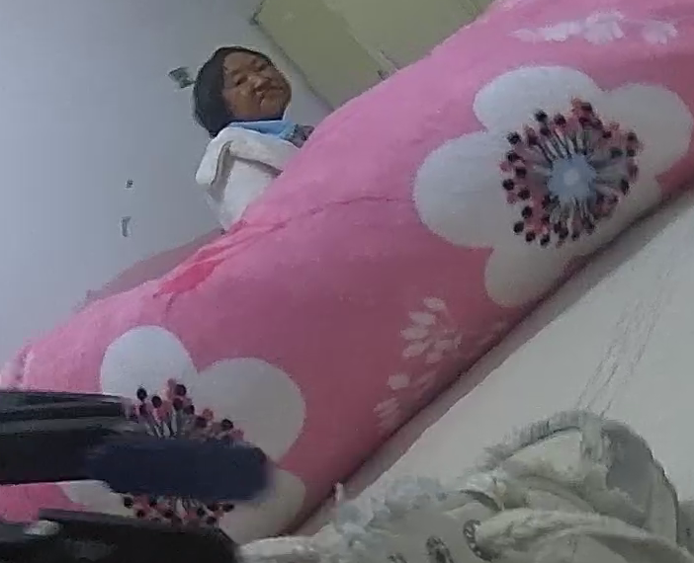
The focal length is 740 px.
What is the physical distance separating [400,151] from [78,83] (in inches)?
81.93

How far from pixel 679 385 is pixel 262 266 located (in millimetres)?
390

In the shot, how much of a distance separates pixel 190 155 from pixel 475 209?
6.548ft

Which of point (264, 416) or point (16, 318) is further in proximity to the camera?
point (16, 318)

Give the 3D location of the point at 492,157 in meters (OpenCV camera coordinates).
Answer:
(0.112, -0.101, 0.578)

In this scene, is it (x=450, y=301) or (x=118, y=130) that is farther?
(x=118, y=130)

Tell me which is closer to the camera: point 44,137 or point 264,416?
point 264,416

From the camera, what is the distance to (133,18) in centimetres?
256.0

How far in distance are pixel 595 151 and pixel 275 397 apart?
32.7 cm

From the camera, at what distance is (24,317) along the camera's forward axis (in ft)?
6.420

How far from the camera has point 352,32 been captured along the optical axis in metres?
2.447

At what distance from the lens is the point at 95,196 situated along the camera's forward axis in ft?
7.267

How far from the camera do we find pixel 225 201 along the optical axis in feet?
4.509

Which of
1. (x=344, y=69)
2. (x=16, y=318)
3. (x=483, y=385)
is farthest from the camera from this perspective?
(x=344, y=69)

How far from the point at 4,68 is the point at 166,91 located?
59.3cm

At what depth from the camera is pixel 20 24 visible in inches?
92.15

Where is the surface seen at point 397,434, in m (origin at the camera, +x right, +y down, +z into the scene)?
(0.042, 0.127, 0.603)

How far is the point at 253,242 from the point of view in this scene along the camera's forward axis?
0.629m

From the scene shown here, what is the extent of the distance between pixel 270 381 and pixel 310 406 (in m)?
0.039

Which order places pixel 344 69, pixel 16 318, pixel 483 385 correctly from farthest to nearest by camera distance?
pixel 344 69 > pixel 16 318 > pixel 483 385

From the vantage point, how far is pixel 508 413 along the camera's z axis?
42.5 cm

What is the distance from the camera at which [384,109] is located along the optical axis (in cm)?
66.5

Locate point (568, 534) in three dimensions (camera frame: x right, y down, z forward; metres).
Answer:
(0.047, 0.054, 0.145)
